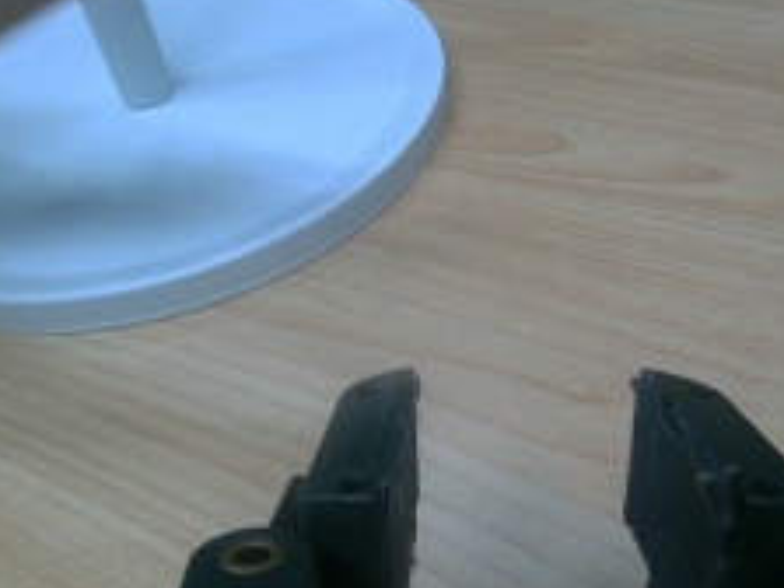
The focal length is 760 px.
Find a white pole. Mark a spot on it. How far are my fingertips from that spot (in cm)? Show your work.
Where the fingertips would meet: pixel (510, 446), depth: about 11.2 cm
White pole: pixel (120, 22), depth: about 24.4 cm
Ahead = object depth - fingertip depth = 24.4 - 11.2 = 13.2 cm
Right of the fingertips: about -11.5 cm
Down from the fingertips: about -12.9 cm
Total distance = sqrt(ahead^2 + right^2 + down^2) = sqrt(13.2^2 + (-11.5)^2 + (-12.9)^2) = 21.7 cm
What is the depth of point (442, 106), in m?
0.255
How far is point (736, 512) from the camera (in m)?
0.074
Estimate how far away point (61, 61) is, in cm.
29.2
